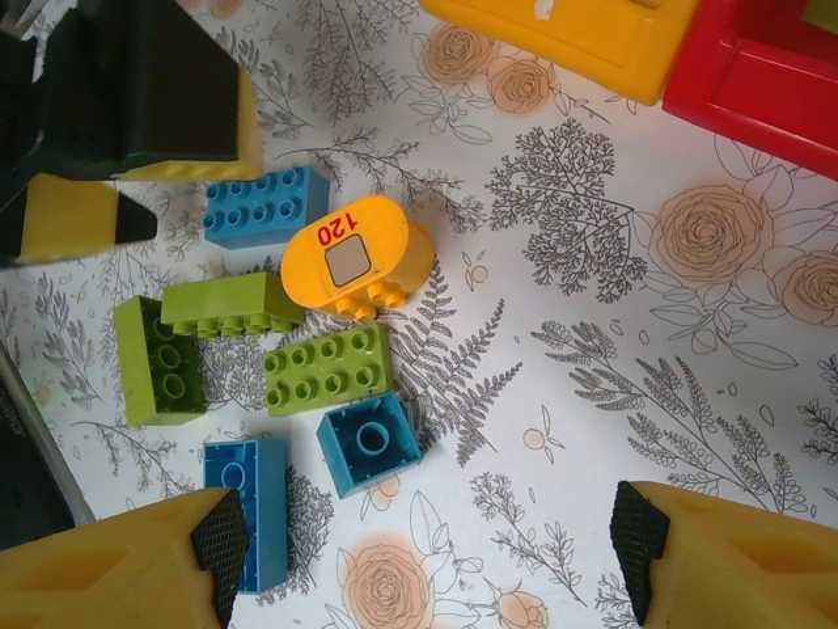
Would you disagree or agree with calling it a mistake to say the blue lego seen at <245, 465> is right of the gripper from the camera's view?
agree
If the robot clears objects from right to left in the image, which does it pick first, the light green lego seen at <159, 361> or the orange lego seen at <359, 261>?
the orange lego
Taking image rows numbered from the bottom, is the row of the blue lego seen at <245, 465> minus the row of the orange lego seen at <359, 261> positive or negative?
negative
To move the view from the orange lego seen at <359, 261> over to the light green lego seen at <159, 361>, should the frame pan right or left?
left
